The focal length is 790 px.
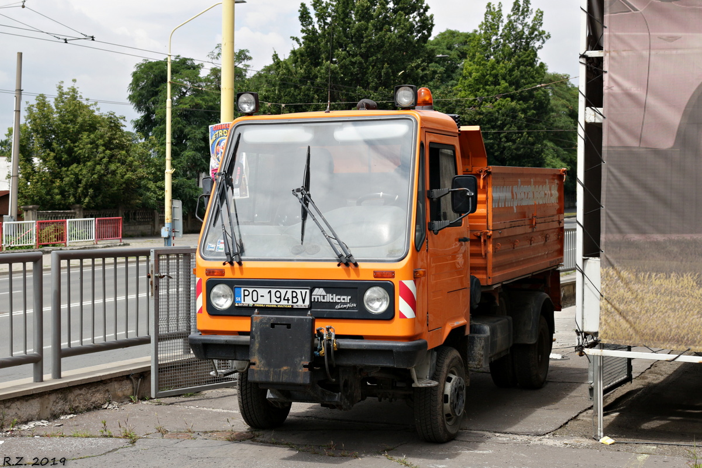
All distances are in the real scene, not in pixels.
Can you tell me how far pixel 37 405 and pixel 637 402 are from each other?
572 cm

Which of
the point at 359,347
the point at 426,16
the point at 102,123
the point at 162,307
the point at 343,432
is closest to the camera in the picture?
the point at 359,347

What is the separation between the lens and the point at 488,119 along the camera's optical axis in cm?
5944

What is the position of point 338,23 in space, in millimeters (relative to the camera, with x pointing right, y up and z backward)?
(-775, 12963, -48781)

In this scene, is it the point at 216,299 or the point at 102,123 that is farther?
the point at 102,123

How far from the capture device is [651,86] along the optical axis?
621 cm

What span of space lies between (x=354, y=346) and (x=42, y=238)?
27161 mm

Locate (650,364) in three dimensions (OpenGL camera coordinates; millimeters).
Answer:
(3814, -1659, -10086)

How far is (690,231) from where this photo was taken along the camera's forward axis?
607cm

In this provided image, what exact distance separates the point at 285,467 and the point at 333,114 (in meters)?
2.74

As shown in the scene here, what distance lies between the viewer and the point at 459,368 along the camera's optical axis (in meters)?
6.58

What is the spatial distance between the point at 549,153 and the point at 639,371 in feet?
204

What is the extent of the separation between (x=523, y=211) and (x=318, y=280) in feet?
11.7

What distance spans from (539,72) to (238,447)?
6363 centimetres

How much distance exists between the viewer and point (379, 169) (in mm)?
6055

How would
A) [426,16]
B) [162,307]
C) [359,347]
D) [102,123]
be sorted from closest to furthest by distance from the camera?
[359,347]
[162,307]
[102,123]
[426,16]

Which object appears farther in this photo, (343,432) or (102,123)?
(102,123)

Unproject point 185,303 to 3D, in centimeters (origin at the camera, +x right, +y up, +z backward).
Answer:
(-173, -73, -823)

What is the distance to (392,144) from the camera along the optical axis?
240 inches

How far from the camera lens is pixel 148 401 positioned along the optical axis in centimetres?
775

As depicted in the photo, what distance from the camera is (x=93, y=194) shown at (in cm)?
3941

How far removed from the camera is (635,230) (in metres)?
6.26
